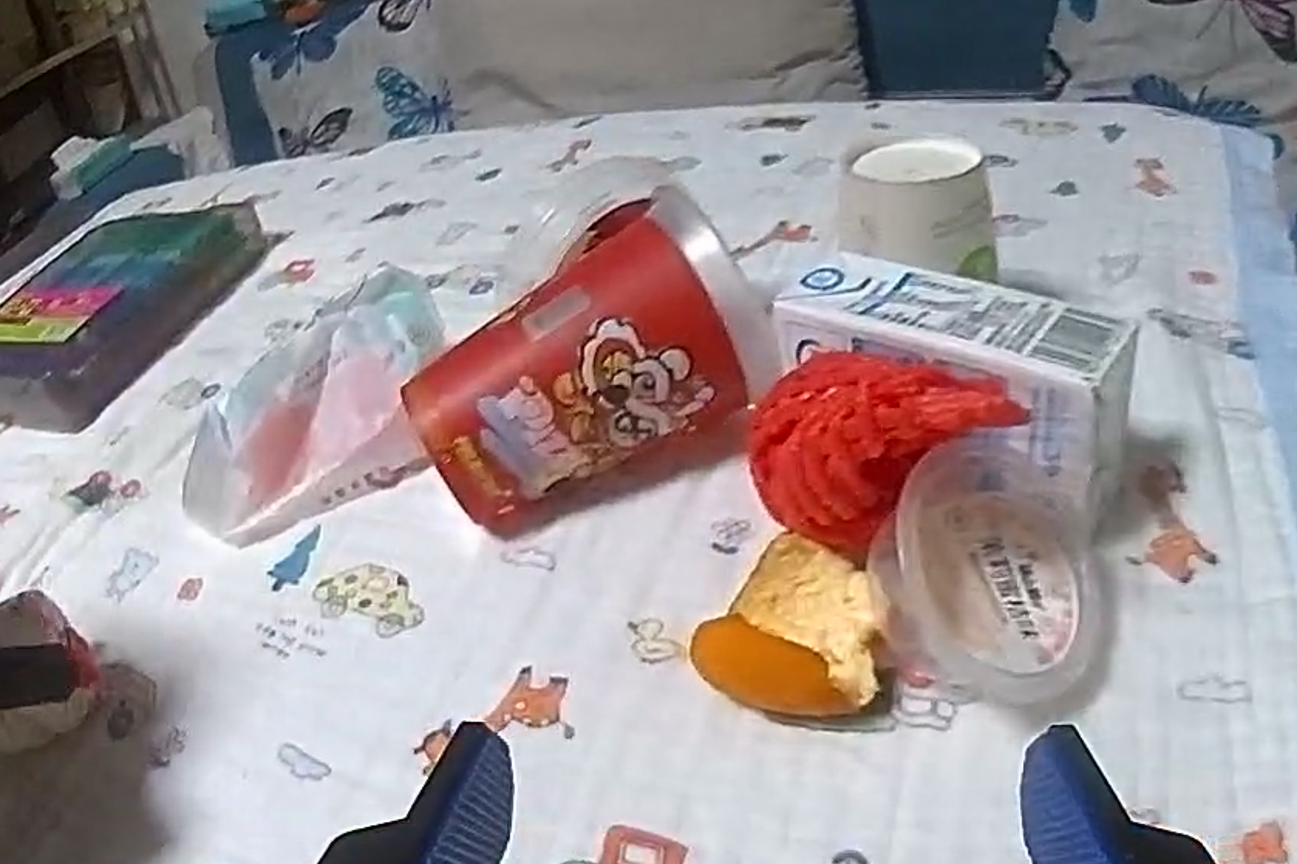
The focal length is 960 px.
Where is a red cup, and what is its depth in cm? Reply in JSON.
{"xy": [589, 390], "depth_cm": 29.7}
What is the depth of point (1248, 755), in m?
0.220
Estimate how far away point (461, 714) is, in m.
0.265
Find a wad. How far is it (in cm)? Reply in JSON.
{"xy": [23, 623], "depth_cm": 24.1}
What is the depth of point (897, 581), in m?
0.251
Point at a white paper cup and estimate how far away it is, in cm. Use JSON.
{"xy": [914, 204], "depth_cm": 31.2}
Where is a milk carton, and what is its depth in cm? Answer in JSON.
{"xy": [960, 343], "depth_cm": 26.2}
